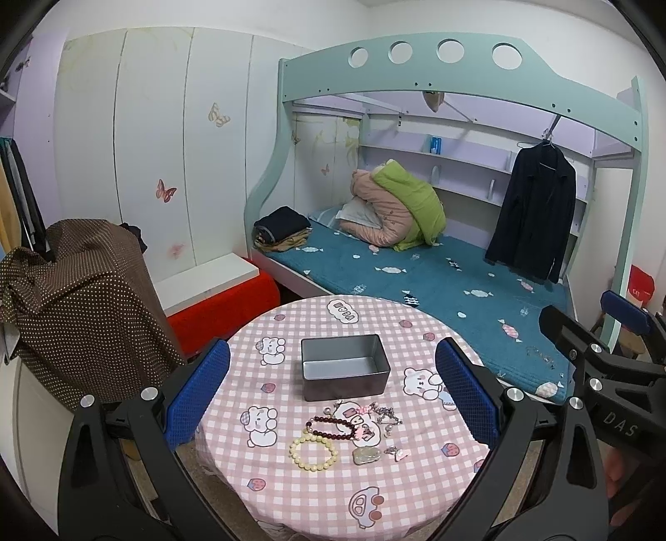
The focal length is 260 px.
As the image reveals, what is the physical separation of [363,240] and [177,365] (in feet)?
4.407

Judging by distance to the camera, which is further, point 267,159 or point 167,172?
point 267,159

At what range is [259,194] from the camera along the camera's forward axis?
154.9 cm

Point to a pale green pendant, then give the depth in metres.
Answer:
(366, 456), 0.301 metres

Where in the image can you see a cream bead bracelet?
(313,452)

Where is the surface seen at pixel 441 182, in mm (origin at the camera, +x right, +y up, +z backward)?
(817, 645, -1742)

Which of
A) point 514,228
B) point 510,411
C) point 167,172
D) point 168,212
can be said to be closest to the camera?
point 510,411

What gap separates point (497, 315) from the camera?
3.328 feet

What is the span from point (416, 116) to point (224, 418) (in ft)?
7.076

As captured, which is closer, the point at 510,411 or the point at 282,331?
the point at 510,411

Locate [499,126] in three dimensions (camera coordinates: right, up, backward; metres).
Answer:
(1.160, 0.989, -1.305)

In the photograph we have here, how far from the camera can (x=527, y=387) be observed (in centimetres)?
65.4

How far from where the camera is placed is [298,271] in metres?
1.355

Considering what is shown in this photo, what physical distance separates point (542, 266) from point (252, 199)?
1.884 metres

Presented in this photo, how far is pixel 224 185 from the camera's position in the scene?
4.472 ft

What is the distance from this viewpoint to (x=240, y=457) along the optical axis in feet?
0.936

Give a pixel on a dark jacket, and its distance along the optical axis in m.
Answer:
[535, 217], 1.146 m

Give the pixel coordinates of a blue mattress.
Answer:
(437, 275)

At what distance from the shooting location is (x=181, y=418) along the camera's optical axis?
6.3 cm

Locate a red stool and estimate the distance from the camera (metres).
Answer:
[225,308], 1.249 metres

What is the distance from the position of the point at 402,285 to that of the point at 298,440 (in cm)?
101.4

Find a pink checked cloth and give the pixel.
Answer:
(291, 491)

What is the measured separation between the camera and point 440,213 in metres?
1.587
